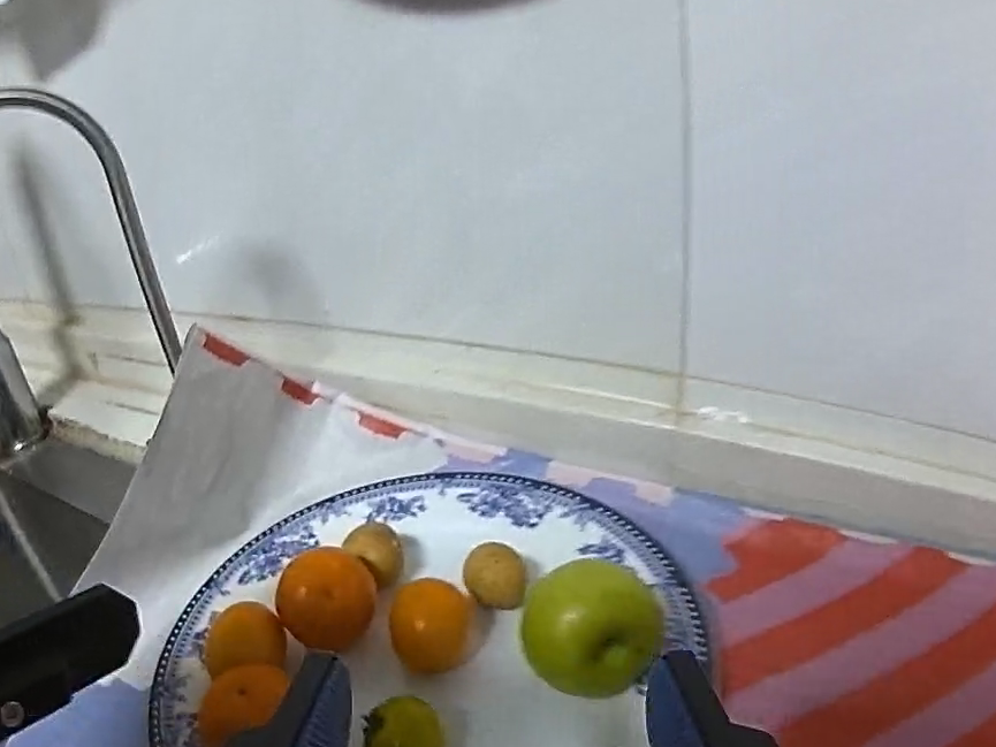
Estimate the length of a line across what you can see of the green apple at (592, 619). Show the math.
True span ≈ 4.9 cm
Edge pixels: (574, 695), (608, 560)
Span in the image = √((608 − 574)² + (695 − 560)²) = 139 px
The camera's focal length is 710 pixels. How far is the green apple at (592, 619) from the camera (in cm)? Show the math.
Depth = focal length × true span ÷ span in the image = 710 × 4.9 ÷ 139 = 25.0 cm
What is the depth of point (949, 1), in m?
0.165
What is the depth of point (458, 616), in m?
0.264
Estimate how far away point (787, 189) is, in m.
0.239
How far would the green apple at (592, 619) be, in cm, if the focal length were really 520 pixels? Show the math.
Depth = focal length × true span ÷ span in the image = 520 × 4.9 ÷ 139 = 18.3 cm
